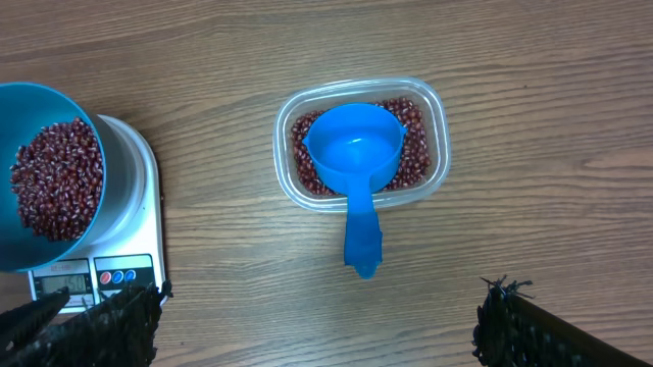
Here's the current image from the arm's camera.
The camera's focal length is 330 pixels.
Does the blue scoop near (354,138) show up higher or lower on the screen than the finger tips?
higher
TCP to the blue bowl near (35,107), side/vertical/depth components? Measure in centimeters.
left: 28.9 centimetres, up: 0.3 centimetres, forward: 25.4 centimetres
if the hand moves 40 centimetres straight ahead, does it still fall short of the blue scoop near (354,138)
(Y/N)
N
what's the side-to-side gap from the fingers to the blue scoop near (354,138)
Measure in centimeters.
right: 2.9 centimetres
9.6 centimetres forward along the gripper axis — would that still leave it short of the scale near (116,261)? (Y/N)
Y
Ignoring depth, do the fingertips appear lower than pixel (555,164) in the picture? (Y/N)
Y
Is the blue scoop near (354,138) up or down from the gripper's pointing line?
down
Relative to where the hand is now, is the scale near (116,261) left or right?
left
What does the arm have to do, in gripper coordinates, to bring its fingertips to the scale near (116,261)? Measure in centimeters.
left: 23.2 centimetres, down: 16.2 centimetres, forward: 22.3 centimetres
